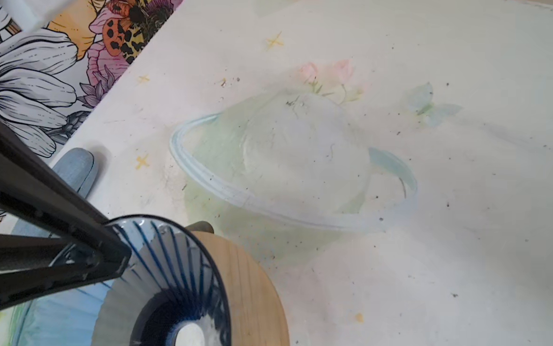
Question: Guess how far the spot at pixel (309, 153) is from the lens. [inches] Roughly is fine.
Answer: around 13 inches

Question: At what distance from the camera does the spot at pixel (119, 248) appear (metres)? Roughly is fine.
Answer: around 0.14 metres

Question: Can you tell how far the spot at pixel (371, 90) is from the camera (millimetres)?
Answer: around 343 millimetres

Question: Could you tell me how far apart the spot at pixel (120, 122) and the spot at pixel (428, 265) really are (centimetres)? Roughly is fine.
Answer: around 40 centimetres

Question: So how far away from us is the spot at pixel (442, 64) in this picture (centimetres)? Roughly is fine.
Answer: around 33 centimetres

